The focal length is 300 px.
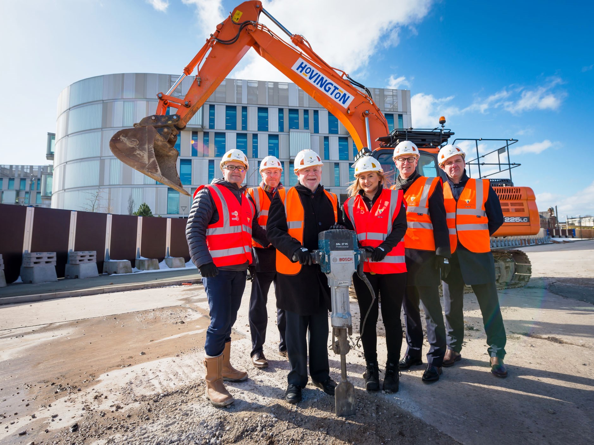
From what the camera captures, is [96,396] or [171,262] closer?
[96,396]

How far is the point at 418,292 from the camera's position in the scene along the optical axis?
316 centimetres

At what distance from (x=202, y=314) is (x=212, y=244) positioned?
3.12m

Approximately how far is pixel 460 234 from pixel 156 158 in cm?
502

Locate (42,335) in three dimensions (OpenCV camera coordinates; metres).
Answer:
(-3.70, 1.64, 4.47)

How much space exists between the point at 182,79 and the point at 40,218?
308 inches

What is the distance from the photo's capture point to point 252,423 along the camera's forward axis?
7.25 ft

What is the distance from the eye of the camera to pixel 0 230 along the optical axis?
9502 millimetres

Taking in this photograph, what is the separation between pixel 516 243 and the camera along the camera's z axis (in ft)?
30.7

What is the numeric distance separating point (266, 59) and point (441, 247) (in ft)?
19.3

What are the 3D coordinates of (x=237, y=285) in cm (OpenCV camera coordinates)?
(-57, 60, 290)

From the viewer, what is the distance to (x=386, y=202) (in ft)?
9.30

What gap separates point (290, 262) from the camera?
2644 mm

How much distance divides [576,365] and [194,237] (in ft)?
12.9

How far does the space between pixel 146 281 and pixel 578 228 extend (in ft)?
202

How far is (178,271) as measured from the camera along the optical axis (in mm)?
12787

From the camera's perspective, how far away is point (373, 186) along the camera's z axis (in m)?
2.93

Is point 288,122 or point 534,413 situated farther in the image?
point 288,122

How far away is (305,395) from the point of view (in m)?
2.61

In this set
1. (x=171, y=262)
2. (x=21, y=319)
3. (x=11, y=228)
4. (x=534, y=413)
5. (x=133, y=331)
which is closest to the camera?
(x=534, y=413)

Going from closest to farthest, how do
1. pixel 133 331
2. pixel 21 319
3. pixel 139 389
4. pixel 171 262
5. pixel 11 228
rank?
pixel 139 389 → pixel 133 331 → pixel 21 319 → pixel 11 228 → pixel 171 262

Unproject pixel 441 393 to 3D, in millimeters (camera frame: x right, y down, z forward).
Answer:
(1247, 1475, 2597)

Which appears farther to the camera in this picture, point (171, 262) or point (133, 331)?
point (171, 262)
